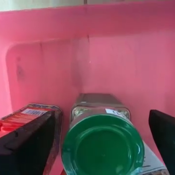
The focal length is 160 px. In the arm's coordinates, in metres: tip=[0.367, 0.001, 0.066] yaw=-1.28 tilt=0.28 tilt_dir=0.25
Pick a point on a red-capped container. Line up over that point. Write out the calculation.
Red-capped container: pixel (16, 121)
Going straight down, the gripper lands at: (102, 116)
Offset right in the picture ≈ -0.062 m
Offset up in the picture ≈ -0.005 m
Picture right, in the arm's axes = (cos(yaw), sin(yaw)) = (cos(-1.28), sin(-1.28)) = (0.287, -0.958)
Picture up, in the arm's axes = (-sin(yaw), cos(yaw)) = (0.958, 0.287)
Move = offset right × picture right + offset up × picture up = -0.062 × (0.287, -0.958) + (-0.005) × (0.958, 0.287) = (-0.023, 0.058) m
New position = tip + move = (0.367, 0.001) + (-0.023, 0.058) = (0.344, 0.059) m
Length of the move = √((-0.023)² + 0.058²) = 0.062 m
Lined up before moving (within 0.02 m)? 0.062 ≥ 0.02, so no
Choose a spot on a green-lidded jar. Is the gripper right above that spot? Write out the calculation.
Green-lidded jar: pixel (102, 143)
Going straight down, the gripper lands at: (102, 116)
Offset right in the picture ≈ -0.002 m
Offset up in the picture ≈ -0.008 m
Picture right, in the arm's axes = (cos(yaw), sin(yaw)) = (cos(-1.28), sin(-1.28)) = (0.287, -0.958)
Picture up, in the arm's axes = (-sin(yaw), cos(yaw)) = (0.958, 0.287)
Move = offset right × picture right + offset up × picture up = -0.002 × (0.287, -0.958) + (-0.008) × (0.958, 0.287) = (-0.008, 0.000) m
New position = tip + move = (0.367, 0.001) + (-0.008, 0.000) = (0.359, 0.001) m
Length of the move = √((-0.008)² + 0.000²) = 0.008 m
Lined up (within 0.02 m)? 0.008 < 0.02, so yes
